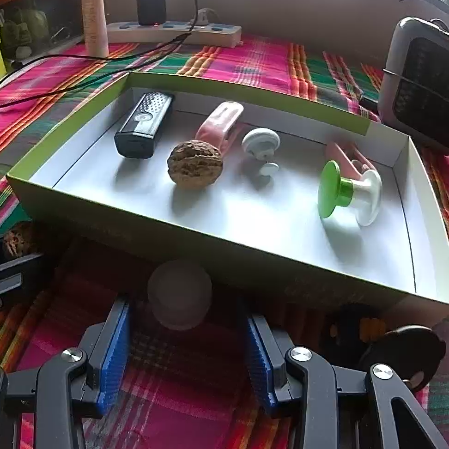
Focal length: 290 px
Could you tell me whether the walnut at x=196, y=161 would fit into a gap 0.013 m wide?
no
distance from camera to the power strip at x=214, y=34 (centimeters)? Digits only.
35.5
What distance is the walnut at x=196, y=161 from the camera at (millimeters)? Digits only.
151
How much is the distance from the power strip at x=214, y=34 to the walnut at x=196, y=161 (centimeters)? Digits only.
33.0
